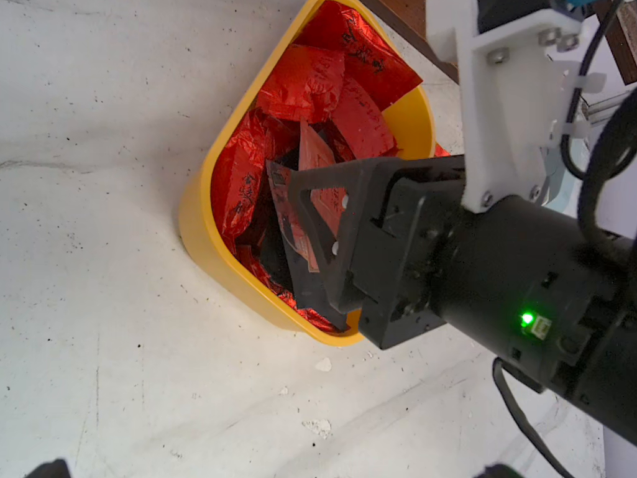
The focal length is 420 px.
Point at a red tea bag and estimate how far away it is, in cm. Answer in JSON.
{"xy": [302, 86], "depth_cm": 30.3}
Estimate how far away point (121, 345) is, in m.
0.259
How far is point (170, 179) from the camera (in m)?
0.292
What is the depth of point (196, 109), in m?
0.312
